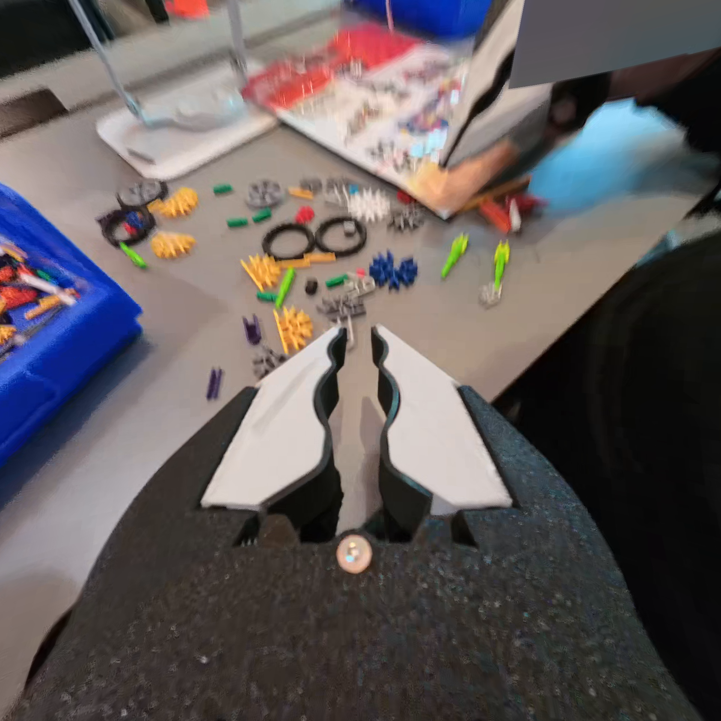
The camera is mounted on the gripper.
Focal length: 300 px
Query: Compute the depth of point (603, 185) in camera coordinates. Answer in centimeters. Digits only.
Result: 27.2
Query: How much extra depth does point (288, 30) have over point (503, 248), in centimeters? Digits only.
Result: 22.8
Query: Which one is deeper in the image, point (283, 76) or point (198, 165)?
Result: point (283, 76)
